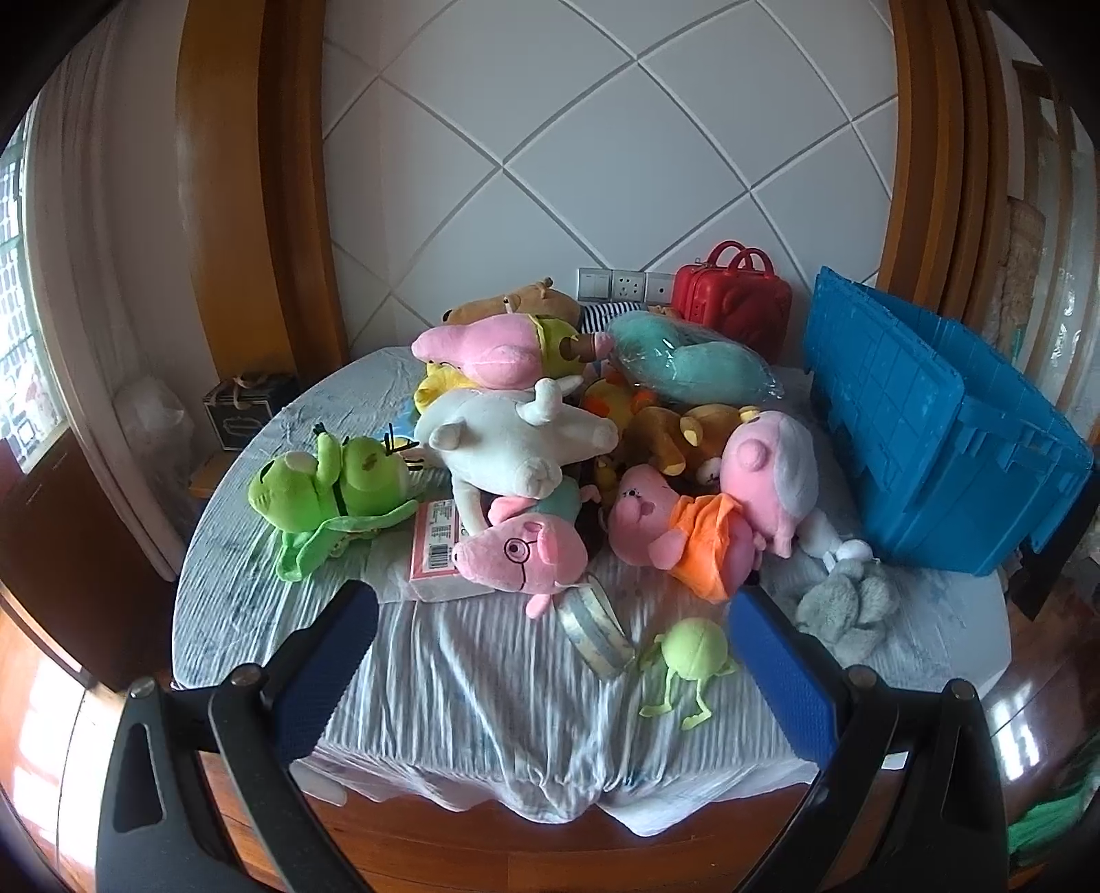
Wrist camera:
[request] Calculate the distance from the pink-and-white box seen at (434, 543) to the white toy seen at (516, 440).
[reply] About 5.7 in apart.
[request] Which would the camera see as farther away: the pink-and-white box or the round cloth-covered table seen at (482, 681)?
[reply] That's the pink-and-white box.
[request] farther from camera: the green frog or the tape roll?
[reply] the green frog
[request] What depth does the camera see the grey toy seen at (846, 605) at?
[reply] Depth: 13.8 in.
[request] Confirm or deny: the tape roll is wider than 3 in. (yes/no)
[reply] No
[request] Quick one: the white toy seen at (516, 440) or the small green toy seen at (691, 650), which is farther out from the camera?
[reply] The white toy, it's more distant.
